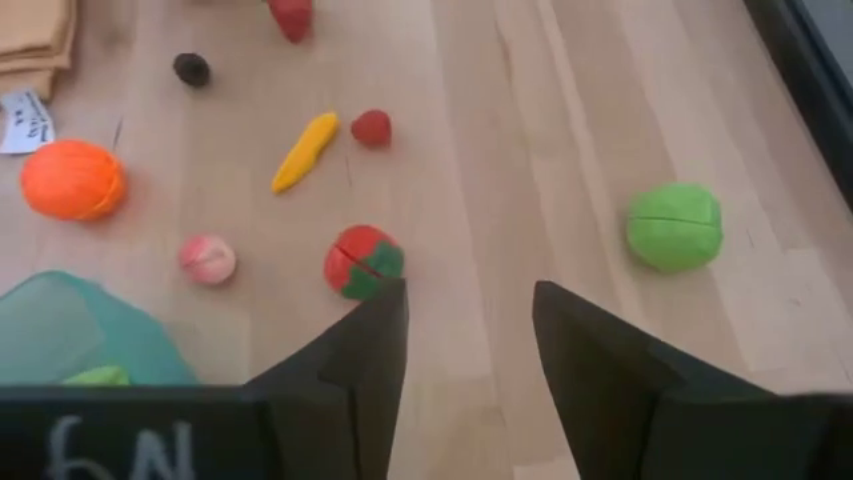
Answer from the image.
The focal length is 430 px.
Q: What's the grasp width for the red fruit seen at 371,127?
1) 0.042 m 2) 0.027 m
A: 2
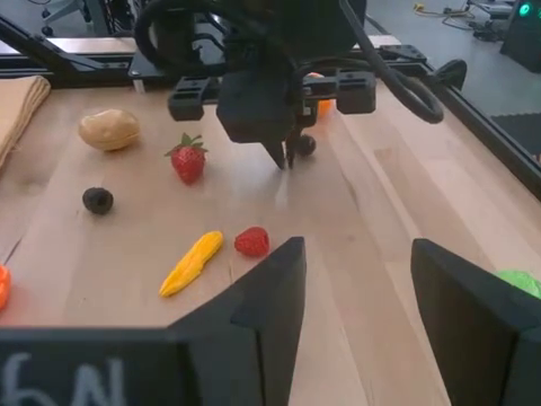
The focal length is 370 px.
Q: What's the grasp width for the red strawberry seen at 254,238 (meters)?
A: 0.027 m
